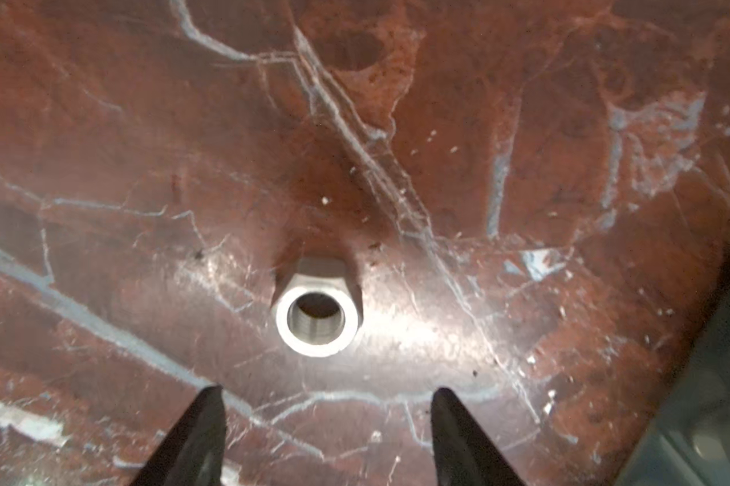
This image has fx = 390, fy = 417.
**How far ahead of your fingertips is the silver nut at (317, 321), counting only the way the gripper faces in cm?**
2.9 cm

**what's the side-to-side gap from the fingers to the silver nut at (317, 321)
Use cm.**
left by 0.3 cm

